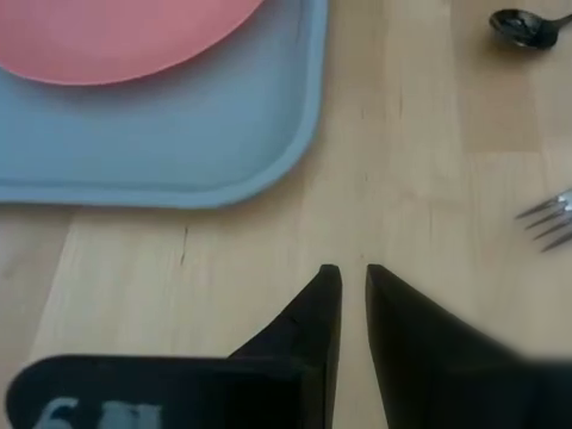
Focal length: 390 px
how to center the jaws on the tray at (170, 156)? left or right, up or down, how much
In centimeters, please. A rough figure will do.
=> 10 centimetres left / 1 centimetre up
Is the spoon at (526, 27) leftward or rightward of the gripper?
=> right
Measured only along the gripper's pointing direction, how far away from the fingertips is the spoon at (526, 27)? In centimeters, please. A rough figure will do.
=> approximately 18 centimetres
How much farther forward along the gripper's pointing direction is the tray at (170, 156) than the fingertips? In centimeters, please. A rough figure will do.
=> approximately 15 centimetres
